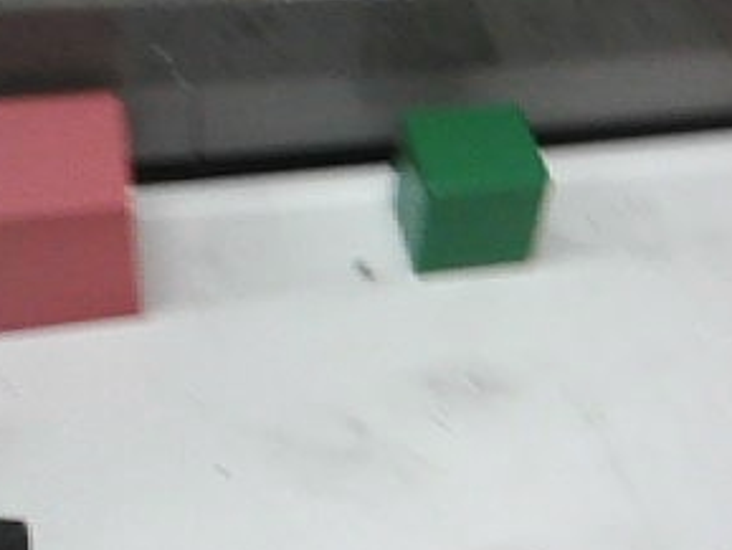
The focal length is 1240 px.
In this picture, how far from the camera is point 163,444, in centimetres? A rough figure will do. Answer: 43 cm
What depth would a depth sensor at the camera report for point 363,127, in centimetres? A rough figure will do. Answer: 52 cm
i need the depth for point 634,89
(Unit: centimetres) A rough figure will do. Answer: 53 cm
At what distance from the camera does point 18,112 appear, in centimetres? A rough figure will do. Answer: 46 cm
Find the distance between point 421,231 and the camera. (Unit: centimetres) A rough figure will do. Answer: 48 cm
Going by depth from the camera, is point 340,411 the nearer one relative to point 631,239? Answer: yep
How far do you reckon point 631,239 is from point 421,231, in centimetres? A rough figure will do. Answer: 10 cm
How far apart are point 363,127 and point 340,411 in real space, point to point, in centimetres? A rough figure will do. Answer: 13 cm
